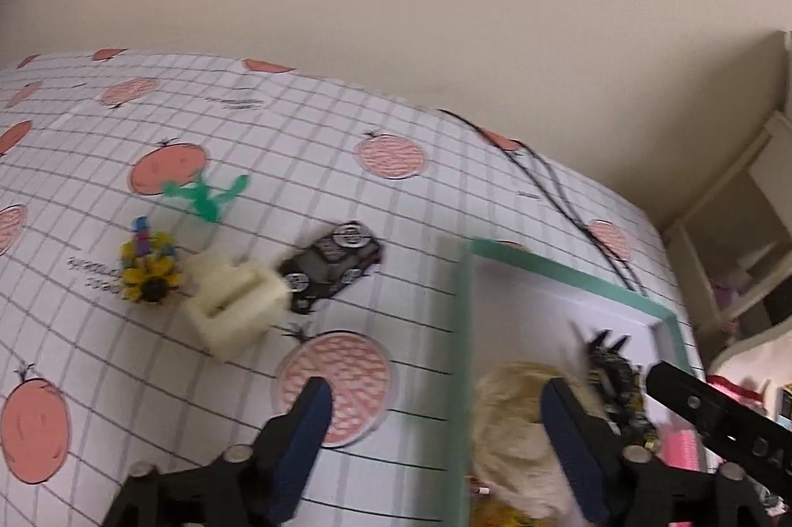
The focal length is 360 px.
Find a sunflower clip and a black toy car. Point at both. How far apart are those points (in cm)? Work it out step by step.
Sunflower clip: at (149, 256), depth ~ 14.1 cm
Black toy car: at (343, 254), depth ~ 19.8 cm
Offset in the image plane ~ 9.5 cm
Depth offset = 19.8 - 14.1 = 5.7 cm
Distance = sqrt(offset in the image plane**2 + depth offset**2) = sqrt(9.5**2 + 5.7**2) = 11.1 cm
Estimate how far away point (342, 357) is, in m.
0.195
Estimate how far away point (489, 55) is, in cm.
36.1
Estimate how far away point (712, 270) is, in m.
0.561
